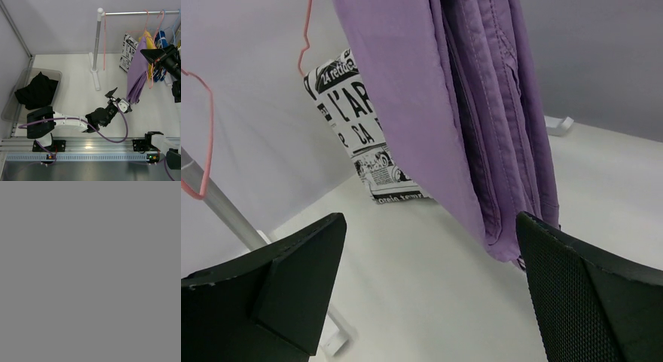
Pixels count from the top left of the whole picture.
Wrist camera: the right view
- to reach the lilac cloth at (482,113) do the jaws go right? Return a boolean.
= True
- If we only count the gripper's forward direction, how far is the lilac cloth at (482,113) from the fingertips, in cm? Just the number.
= 5.5
